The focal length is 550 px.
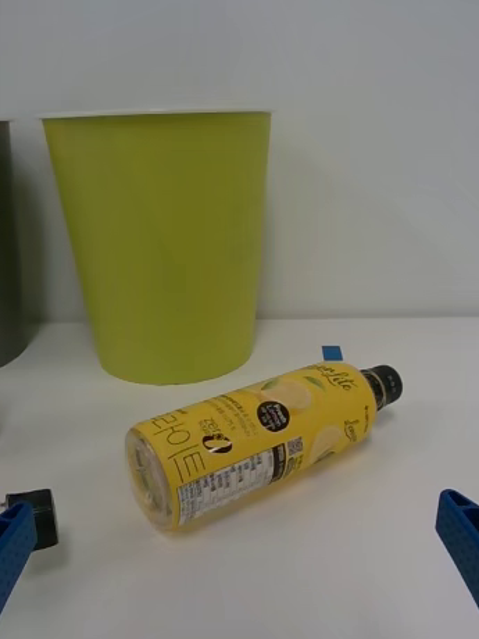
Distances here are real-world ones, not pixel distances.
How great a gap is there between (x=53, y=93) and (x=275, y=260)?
0.288 m

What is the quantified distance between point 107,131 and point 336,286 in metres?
0.336

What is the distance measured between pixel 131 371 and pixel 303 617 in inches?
11.30

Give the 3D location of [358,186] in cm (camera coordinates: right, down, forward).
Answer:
(12.9, -14.3, 59.9)

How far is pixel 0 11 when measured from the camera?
20.88 inches

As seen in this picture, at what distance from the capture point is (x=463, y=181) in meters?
0.597

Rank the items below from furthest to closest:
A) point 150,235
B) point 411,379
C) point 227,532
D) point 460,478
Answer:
point 411,379 > point 150,235 > point 460,478 > point 227,532

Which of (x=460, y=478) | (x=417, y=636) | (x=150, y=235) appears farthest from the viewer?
(x=150, y=235)

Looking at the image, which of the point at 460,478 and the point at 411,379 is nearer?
the point at 460,478

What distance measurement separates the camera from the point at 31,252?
0.621 m

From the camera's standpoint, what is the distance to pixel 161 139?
0.399m

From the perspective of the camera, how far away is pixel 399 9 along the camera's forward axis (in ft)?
1.752

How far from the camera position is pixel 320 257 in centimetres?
62.9

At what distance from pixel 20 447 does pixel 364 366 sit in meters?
0.316

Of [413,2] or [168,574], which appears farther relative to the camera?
[413,2]

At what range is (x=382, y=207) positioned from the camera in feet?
1.994

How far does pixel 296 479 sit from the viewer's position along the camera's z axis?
0.362 m

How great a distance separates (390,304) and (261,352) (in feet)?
0.614

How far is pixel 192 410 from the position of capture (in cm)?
32.0

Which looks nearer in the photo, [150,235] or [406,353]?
[150,235]

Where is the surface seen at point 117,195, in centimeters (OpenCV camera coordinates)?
(-9.3, -9.4, 42.1)

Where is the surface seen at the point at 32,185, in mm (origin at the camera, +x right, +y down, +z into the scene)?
(-223, -144, 593)

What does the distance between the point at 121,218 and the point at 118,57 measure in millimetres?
216
